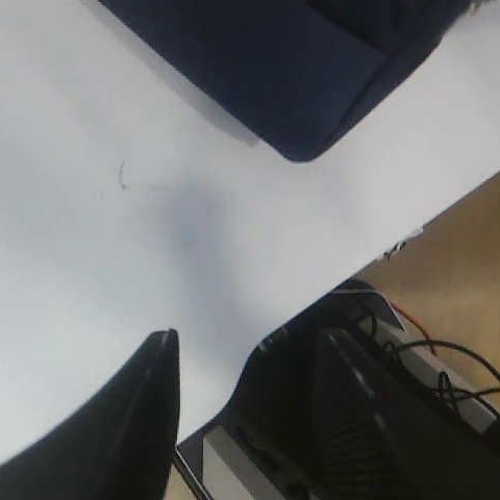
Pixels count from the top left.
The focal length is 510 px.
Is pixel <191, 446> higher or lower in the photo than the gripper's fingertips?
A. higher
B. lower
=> B
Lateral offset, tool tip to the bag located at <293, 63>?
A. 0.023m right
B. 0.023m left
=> A
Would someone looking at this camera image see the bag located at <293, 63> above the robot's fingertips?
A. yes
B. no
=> A
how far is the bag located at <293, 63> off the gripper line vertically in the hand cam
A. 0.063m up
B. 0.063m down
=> A
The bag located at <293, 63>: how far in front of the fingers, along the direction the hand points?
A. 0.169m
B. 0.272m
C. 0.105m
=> A
